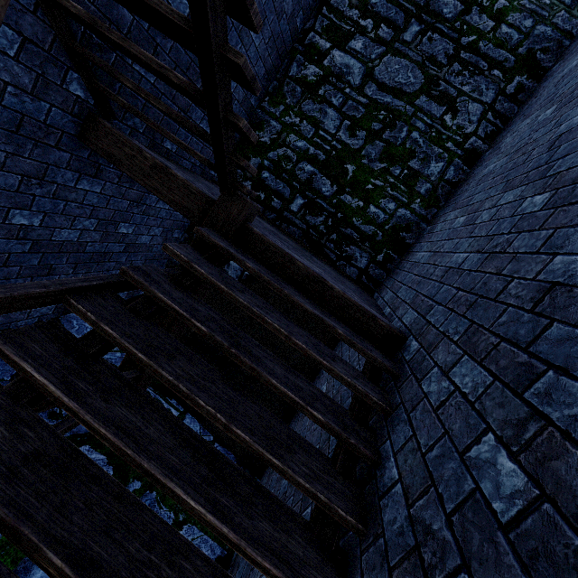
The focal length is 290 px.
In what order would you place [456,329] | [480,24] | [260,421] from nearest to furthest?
[260,421] → [456,329] → [480,24]

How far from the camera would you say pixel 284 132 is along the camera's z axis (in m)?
5.67

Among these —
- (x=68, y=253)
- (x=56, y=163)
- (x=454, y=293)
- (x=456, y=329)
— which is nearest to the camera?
(x=456, y=329)

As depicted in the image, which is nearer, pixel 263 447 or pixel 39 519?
pixel 39 519

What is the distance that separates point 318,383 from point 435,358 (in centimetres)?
315

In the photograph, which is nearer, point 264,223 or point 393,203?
point 264,223

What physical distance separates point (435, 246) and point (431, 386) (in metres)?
2.66

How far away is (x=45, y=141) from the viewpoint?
286 centimetres

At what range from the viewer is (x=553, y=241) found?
175cm

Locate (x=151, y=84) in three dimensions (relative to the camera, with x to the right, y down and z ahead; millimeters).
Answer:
(-1645, -2443, 3451)

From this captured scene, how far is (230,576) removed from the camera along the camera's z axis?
1.33 meters

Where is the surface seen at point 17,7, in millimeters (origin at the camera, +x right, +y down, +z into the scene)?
(-2018, -2091, 2148)

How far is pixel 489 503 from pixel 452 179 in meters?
5.48

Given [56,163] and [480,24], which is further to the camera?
[480,24]

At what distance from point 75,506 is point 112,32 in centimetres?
292

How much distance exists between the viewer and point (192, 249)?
8.34ft

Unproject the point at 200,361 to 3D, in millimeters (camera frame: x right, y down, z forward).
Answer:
(-592, 488, 1941)

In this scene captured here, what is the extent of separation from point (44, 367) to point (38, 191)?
8.63ft

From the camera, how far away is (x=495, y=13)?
4.82 metres

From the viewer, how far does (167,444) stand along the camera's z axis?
4.90 ft

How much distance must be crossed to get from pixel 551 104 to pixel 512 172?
4.06 ft

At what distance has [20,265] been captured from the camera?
11.3 ft

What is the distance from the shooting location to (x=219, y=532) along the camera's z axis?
4.32ft
